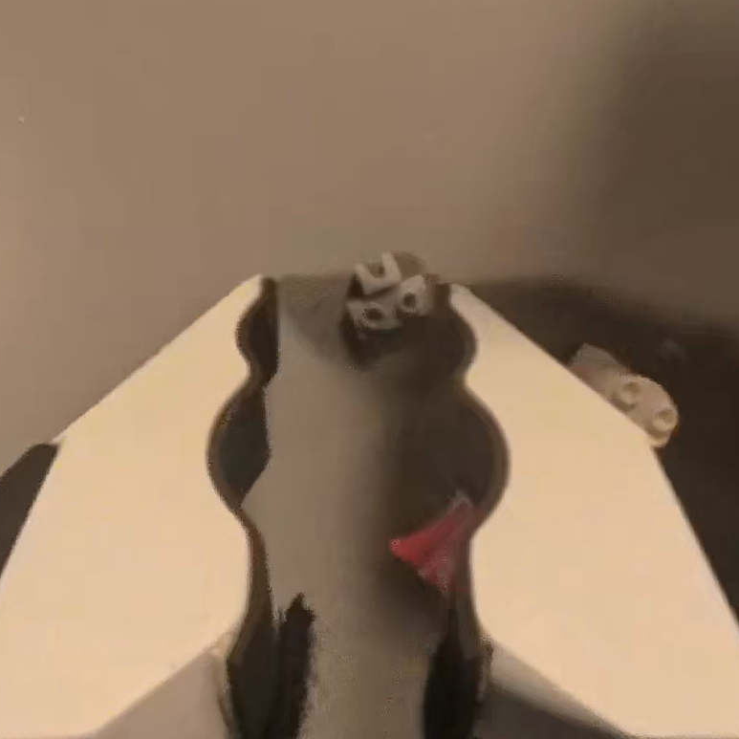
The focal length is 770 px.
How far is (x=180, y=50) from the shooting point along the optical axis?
148mm

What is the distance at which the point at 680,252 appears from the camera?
160 mm

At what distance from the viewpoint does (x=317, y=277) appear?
0.157 metres

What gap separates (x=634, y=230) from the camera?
6.24 inches

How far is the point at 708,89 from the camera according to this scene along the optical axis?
154 mm

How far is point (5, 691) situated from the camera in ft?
0.218

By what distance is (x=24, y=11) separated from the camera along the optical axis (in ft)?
0.477
